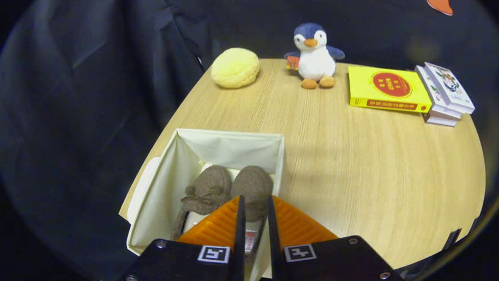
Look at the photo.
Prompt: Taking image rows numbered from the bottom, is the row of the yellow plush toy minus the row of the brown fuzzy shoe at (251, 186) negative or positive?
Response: positive

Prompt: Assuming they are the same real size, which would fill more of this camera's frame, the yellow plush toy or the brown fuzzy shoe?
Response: the brown fuzzy shoe

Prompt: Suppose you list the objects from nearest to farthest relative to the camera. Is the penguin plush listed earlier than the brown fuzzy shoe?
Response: no

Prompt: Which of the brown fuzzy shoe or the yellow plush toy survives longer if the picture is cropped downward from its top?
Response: the brown fuzzy shoe

